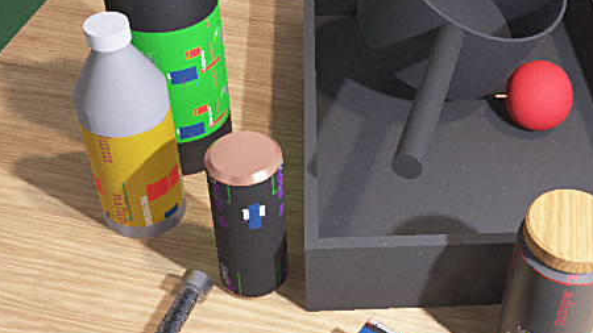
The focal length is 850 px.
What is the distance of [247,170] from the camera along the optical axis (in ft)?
1.90

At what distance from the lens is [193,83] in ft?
2.29

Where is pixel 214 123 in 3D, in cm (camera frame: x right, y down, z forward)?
(-7.0, -3.8, 74.2)

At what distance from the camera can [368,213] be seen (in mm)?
723

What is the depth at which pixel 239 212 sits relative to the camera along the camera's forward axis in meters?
0.60

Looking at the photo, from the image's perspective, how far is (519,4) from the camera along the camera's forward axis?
803 millimetres

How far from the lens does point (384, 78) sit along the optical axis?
852mm

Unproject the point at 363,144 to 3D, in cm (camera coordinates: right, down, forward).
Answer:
(6.2, -2.1, 78.4)

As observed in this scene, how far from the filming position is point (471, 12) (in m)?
0.82

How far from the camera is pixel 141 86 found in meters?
0.62

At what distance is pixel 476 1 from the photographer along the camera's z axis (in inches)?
32.52
